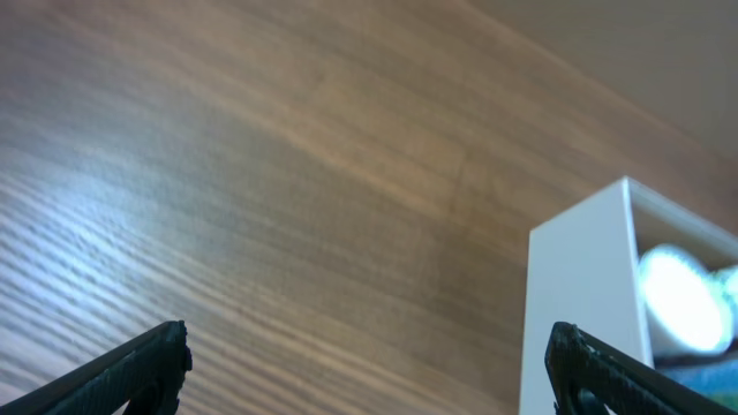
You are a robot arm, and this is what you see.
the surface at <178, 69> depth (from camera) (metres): 0.31
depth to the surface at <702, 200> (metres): 0.52
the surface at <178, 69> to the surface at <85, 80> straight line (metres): 0.07
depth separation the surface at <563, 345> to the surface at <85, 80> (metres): 0.19
